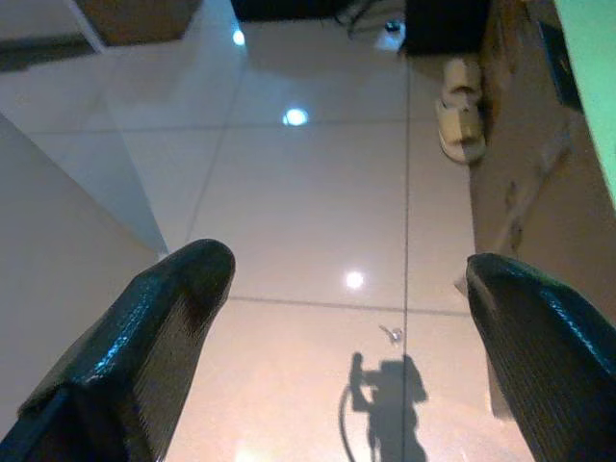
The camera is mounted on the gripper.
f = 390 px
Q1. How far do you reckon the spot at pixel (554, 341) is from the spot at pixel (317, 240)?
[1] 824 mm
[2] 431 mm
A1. 1

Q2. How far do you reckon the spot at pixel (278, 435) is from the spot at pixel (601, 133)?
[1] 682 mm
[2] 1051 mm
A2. 1

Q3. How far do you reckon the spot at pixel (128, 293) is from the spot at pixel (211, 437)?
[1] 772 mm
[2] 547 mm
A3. 1

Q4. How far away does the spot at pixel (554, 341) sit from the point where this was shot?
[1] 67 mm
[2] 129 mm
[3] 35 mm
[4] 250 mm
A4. 1

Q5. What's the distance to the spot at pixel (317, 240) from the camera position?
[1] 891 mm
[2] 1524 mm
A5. 1

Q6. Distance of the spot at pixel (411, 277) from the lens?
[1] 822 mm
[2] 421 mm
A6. 1

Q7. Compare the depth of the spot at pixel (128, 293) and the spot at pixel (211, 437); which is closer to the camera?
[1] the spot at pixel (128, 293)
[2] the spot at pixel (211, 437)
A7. 1

